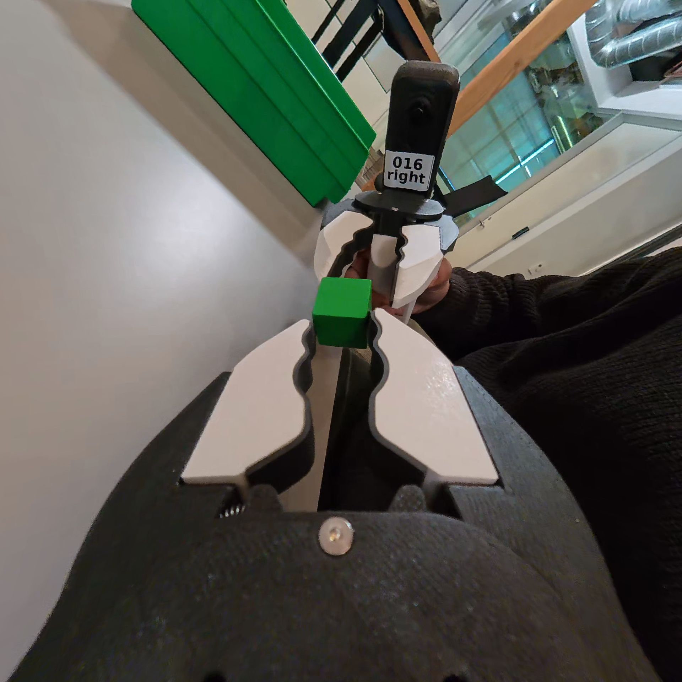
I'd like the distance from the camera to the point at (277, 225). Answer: It's roughly 311 millimetres from the lens.
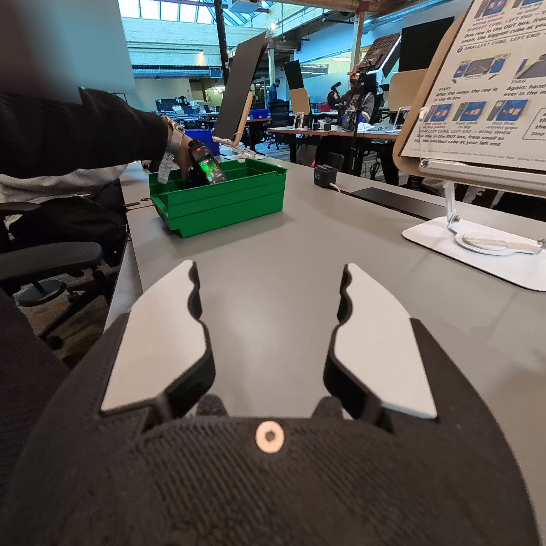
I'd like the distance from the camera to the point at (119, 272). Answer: It's roughly 487 millimetres from the lens.
